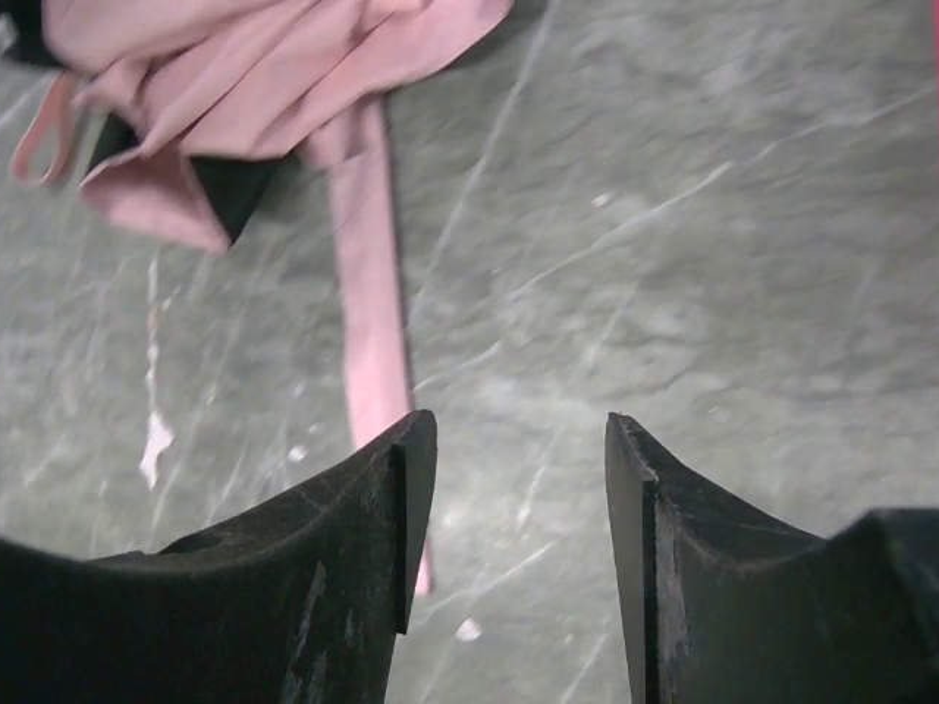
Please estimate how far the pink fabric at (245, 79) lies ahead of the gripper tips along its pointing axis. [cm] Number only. 14.7
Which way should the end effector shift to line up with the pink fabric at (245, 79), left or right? left
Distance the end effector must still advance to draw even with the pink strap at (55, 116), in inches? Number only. 8.0
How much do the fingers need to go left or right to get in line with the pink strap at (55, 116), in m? left: 0.234
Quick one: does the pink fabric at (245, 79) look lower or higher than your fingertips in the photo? higher
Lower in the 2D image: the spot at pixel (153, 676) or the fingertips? the spot at pixel (153, 676)
